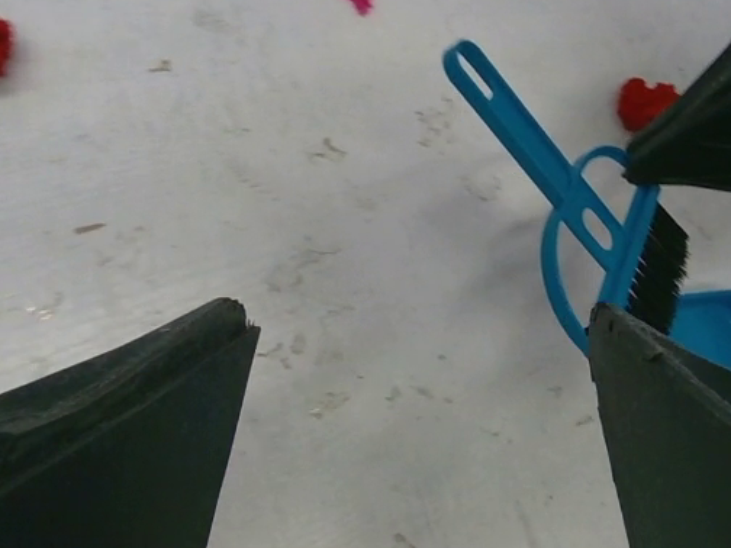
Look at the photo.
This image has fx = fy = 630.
- forward distance from the fingertips along the gripper's axis to the blue dustpan seen at (724,328): 13 cm
- remaining gripper advance to the blue plastic brush: 9 cm
- left or right from the jaws to the blue dustpan seen at (724,328): Right
